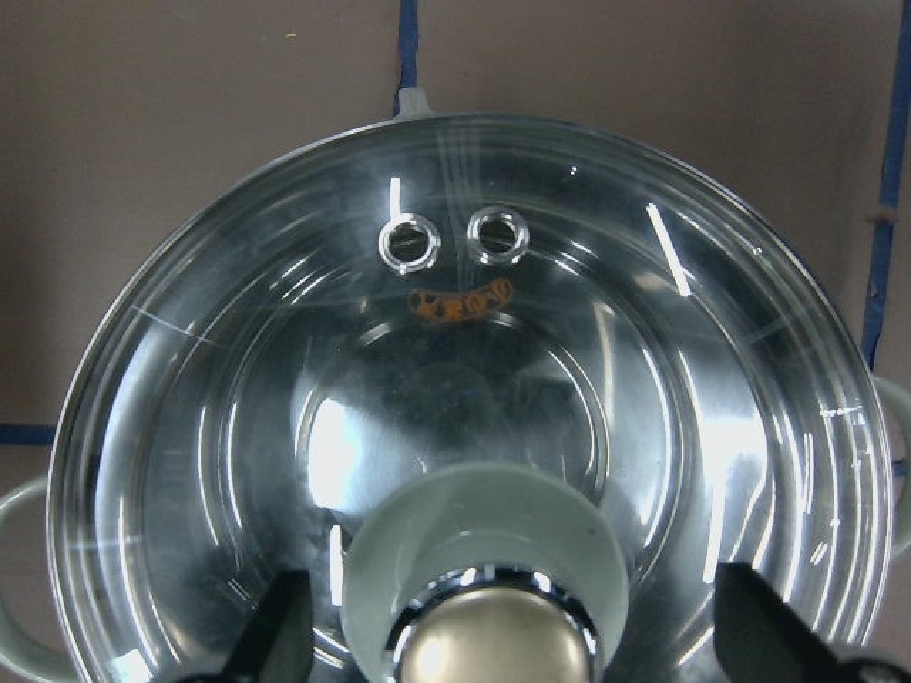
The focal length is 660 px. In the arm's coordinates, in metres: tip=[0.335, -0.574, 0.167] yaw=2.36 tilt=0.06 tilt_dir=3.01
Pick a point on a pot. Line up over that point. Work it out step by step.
Pot: pixel (555, 356)
Going straight down, the gripper lands at: (508, 584)
Error right in the image ~ 0.035 m
Error up in the image ~ 0.046 m
Image right, in the arm's axes = (cos(yaw), sin(yaw)) = (cos(2.36), sin(2.36)) = (-0.710, 0.704)
Image up, in the arm's axes = (-sin(yaw), cos(yaw)) = (-0.704, -0.710)
Move = error right * image right + error up * image up = 0.035 * (-0.710, 0.704) + 0.046 * (-0.704, -0.710) = (-0.057, -0.008) m
Goal = tip + move = (0.335, -0.574) + (-0.057, -0.008) = (0.278, -0.582) m
Distance to move = sqrt((-0.057)**2 + (-0.008)**2) = 0.058 m
Lined up before moving (within 0.02 m)? 0.058 >= 0.02, so no
